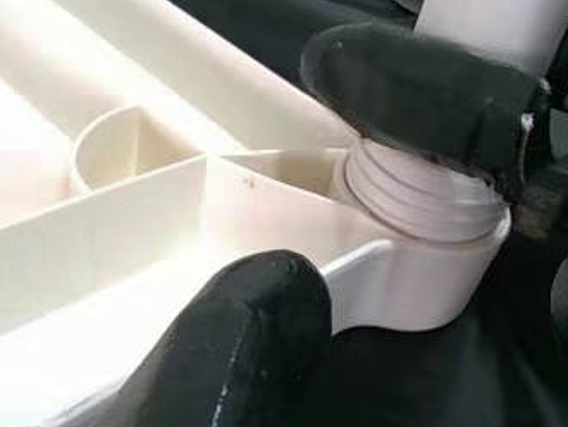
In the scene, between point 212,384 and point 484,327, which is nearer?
point 212,384

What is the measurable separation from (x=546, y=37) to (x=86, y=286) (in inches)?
5.03

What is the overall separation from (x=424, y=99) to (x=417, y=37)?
1.8 centimetres

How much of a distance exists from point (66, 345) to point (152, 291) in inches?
1.06

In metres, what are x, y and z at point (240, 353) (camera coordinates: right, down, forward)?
(-0.004, 0.014, 0.069)

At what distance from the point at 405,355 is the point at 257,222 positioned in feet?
0.18

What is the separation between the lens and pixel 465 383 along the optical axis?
0.620 ft

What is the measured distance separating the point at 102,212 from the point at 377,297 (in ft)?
0.25

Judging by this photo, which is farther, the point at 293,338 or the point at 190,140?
the point at 190,140

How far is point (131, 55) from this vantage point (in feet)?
0.87

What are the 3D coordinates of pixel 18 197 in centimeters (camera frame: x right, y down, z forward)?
(-7.3, -0.4, 20.6)

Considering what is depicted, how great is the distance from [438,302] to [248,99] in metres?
0.09

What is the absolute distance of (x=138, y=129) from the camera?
226 mm

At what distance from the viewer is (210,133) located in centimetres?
24.5

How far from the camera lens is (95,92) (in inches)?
9.48

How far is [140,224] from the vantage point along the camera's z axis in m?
0.19

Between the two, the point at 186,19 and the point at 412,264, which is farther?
the point at 186,19

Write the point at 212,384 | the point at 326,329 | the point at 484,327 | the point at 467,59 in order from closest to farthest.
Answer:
the point at 212,384 < the point at 326,329 < the point at 467,59 < the point at 484,327

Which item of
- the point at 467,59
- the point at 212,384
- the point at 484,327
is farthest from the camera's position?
the point at 484,327

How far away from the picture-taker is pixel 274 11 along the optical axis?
1.200 ft

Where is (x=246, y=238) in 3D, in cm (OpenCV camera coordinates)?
(-1.0, 0.7, 20.3)

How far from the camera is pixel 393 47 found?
166mm

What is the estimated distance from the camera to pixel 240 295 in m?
0.08
